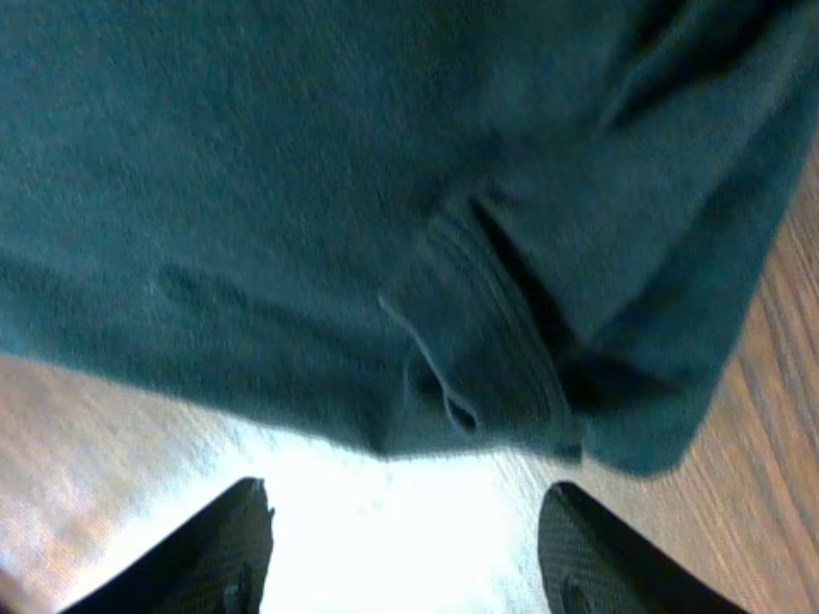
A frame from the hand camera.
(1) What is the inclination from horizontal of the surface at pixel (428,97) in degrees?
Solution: approximately 8°
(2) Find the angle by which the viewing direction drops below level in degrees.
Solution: approximately 70°
